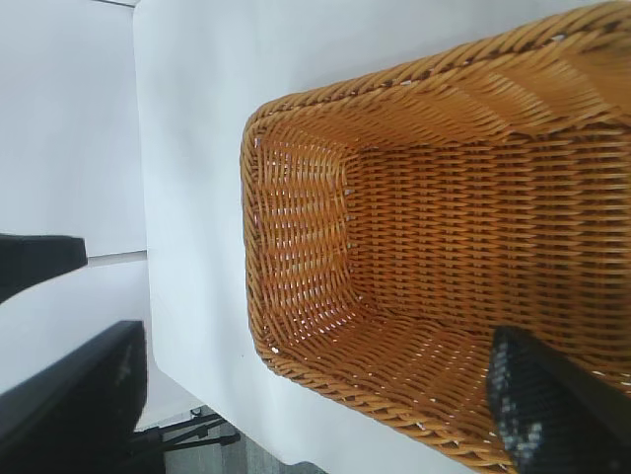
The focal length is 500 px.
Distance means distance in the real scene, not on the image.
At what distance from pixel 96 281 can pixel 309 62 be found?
20.33 inches

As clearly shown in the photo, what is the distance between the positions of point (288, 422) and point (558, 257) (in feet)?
1.07

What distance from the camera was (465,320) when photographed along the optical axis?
1.048 ft

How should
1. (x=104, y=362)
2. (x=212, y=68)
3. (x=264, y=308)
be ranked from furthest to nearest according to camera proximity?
(x=212, y=68) > (x=264, y=308) > (x=104, y=362)

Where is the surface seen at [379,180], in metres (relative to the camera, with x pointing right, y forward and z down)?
(0.044, 0.365, -0.032)

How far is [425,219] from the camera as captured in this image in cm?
33.8

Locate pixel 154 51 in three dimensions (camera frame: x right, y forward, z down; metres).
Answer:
(-0.216, 0.672, -0.227)

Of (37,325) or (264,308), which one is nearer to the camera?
(264,308)

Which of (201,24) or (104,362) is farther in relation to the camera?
(201,24)

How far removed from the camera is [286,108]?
0.32m

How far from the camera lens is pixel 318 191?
38.4cm

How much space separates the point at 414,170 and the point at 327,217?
8.2 centimetres

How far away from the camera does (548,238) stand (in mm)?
276

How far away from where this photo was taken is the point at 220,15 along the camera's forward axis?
53.0cm

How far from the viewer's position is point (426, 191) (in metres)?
0.33

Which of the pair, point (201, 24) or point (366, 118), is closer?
point (366, 118)

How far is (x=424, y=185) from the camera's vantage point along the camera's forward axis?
33.6 cm

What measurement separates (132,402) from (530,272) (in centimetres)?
23.5

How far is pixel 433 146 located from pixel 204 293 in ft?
1.27

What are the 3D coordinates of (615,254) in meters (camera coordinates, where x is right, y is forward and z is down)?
(0.146, 0.252, 0.014)

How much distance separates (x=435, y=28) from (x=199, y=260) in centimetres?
40.9

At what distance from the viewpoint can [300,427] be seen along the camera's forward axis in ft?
1.59

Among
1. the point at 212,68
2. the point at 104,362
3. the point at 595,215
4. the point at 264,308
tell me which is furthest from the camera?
the point at 212,68
